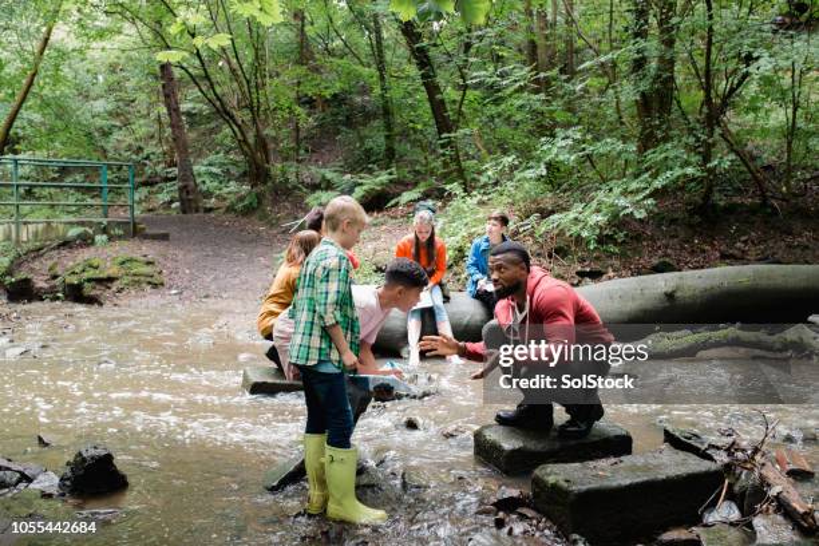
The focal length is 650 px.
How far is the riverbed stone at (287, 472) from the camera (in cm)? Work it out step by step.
Edges: (264, 488), (304, 463)
True size ≈ 29.5 cm
Size in pixels = √((304 − 264)² + (488 − 463)²) = 47 px
Depth = focal length × true size ÷ size in pixels = 650 × 29.5 ÷ 47 = 408.0 cm
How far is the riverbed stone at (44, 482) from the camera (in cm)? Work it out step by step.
Edges: (28, 484), (59, 484)
True size ≈ 19.0 cm
Size in pixels = 59 − 28 = 31 px
Depth = focal length × true size ÷ size in pixels = 650 × 19.0 ÷ 31 = 398.4 cm
